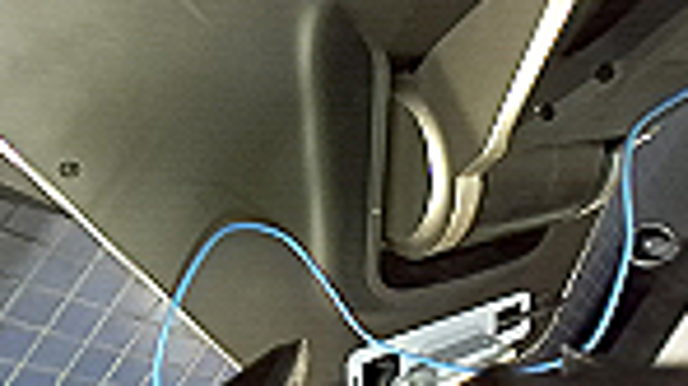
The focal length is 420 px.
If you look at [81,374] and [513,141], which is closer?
[513,141]

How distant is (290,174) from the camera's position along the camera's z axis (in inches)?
11.31

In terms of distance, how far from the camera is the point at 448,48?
241 millimetres

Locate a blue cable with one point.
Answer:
(313, 272)

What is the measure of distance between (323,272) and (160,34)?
187 mm

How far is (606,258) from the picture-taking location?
1146 mm

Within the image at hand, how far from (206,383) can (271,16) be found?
59.3cm

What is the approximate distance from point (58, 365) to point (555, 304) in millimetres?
625

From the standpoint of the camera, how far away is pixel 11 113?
0.696ft

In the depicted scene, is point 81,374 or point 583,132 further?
point 81,374

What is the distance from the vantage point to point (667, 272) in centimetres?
100.0

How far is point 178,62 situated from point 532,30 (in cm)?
19.3

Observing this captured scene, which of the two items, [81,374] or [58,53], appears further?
[81,374]

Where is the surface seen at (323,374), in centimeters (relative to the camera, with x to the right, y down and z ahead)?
(-1.7, 14.5, 32.8)

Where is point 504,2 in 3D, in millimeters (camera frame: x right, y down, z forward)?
(83, -98, 214)

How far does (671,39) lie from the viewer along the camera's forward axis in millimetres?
192

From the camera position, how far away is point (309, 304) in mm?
310

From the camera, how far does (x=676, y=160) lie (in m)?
1.18
